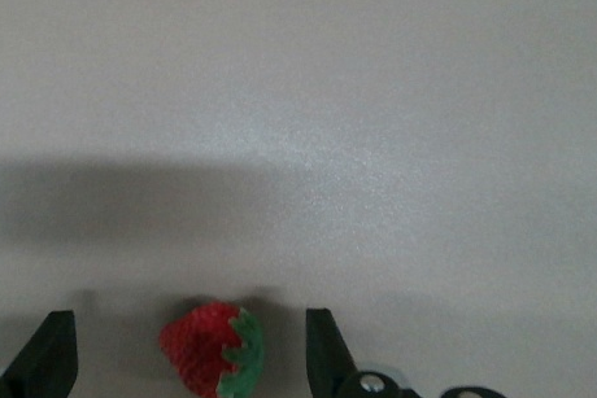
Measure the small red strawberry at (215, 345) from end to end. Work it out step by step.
Actual size: about 3.4 cm
Endpoints: (193, 310), (248, 395)
Apparent size = sqrt((248 - 193)^2 + (395 - 310)^2) = 101 px
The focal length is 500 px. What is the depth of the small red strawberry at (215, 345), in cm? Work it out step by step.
Depth = focal length * actual size / apparent size = 500 * 3.4 / 101 = 16.8 cm
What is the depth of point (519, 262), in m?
0.193
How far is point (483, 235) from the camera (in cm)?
19.3
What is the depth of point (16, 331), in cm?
18.8
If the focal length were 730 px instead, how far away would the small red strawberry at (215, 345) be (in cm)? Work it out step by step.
Depth = focal length * actual size / apparent size = 730 * 3.4 / 101 = 24.6 cm
